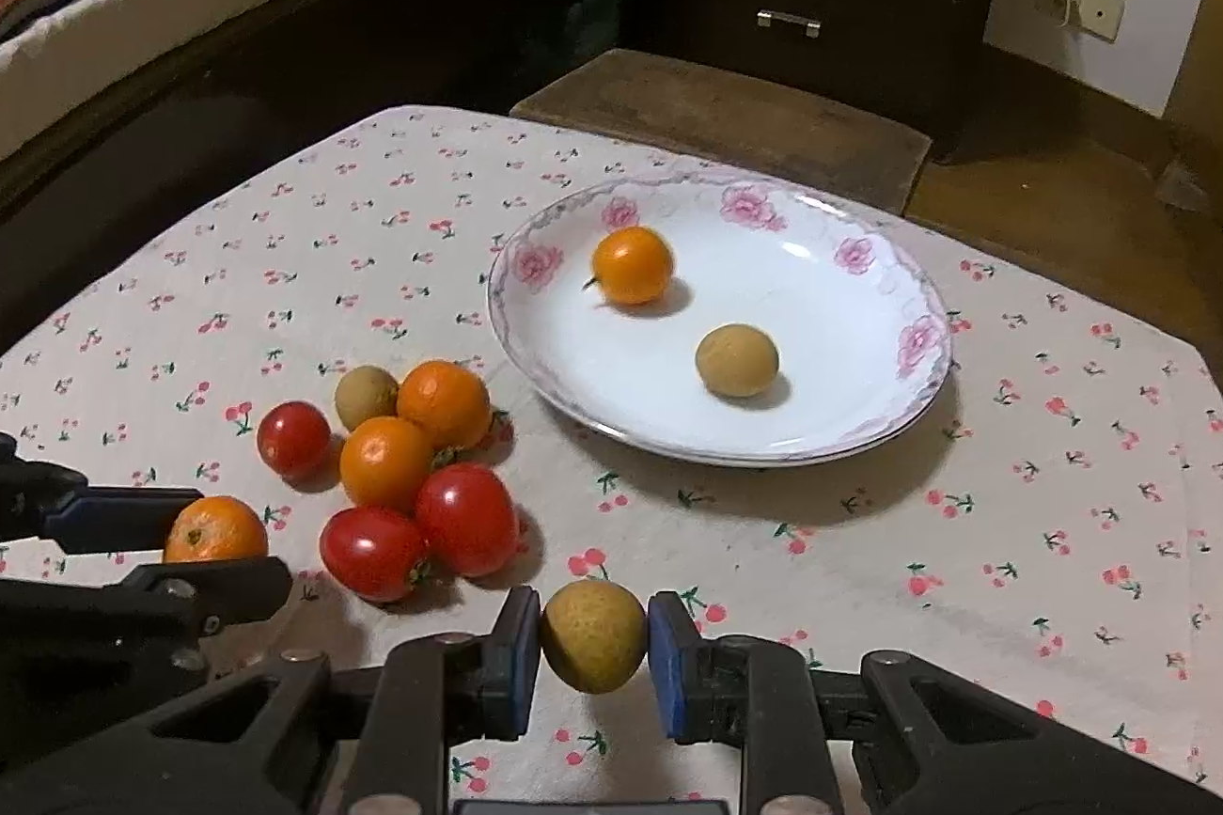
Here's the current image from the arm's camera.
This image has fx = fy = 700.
From the image, the width of the orange at column 444, row 399 is estimated at 3.4 cm.
The estimated depth of the tan fruit at column 590, row 623 from the camera is 13.5 cm.
In this image, the depth of the orange at column 444, row 399 is roughly 23.6 cm.
By my estimate, the white floral plate is 29.2 cm from the camera.
